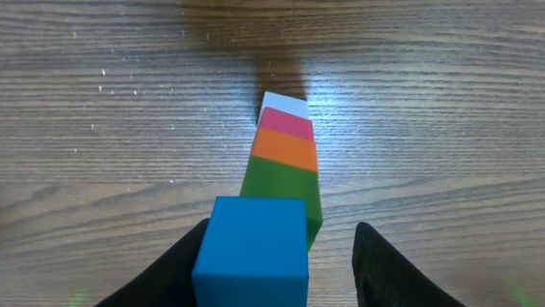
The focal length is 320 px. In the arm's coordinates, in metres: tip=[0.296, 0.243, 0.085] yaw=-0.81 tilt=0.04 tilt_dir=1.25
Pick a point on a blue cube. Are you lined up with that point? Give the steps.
Blue cube: pixel (253, 253)
Spot straight below the gripper: (289, 114)
Gap right in the image ≈ -0.007 m
Gap up in the image ≈ 0.012 m (measured in the arm's xy plane; from this camera angle, the point appears below the landing spot)
Image right, in the arm's axes = (cos(yaw), sin(yaw)) = (cos(-0.81), sin(-0.81)) = (0.689, -0.724)
Image up, in the arm's axes = (-sin(yaw), cos(yaw)) = (0.724, 0.689)
Move = gap right × image right + gap up × image up = -0.007 × (0.689, -0.724) + 0.012 × (0.724, 0.689) = (0.004, 0.013) m
New position = tip + move = (0.296, 0.243) + (0.004, 0.013) = (0.300, 0.256) m
Distance to move = √(0.004² + 0.013²) = 0.014 m
Lined up (within 0.02 m)? 0.014 < 0.02, so yes
